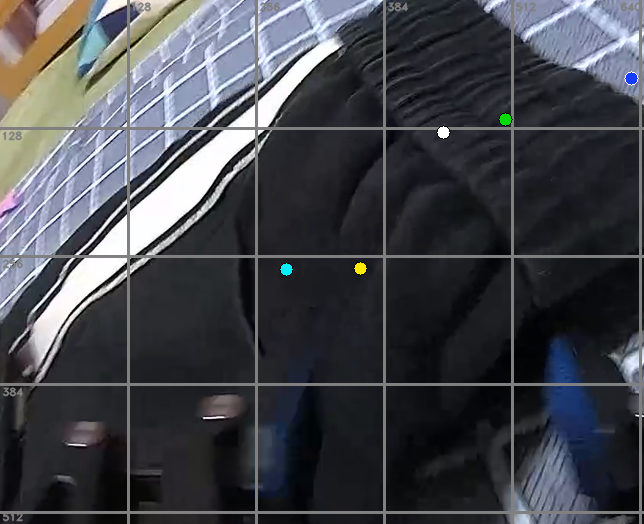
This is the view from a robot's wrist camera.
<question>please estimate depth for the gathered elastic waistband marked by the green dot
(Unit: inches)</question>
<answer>Roughly 4.3 in.</answer>
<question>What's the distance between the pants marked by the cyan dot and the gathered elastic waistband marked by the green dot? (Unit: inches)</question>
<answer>The distance is about 3.2 in.</answer>
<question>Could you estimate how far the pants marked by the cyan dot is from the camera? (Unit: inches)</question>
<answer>I'd estimate 6.0 in.</answer>
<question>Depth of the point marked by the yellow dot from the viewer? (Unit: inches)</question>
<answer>I'd say 4.8 in.</answer>
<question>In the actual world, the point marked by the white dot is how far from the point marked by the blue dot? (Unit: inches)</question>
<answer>I get 4.0 in.</answer>
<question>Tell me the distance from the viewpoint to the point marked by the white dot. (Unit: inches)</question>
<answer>Somewhere near 4.5 in.</answer>
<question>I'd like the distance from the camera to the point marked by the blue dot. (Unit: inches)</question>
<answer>Looks like 5.9 in.</answer>
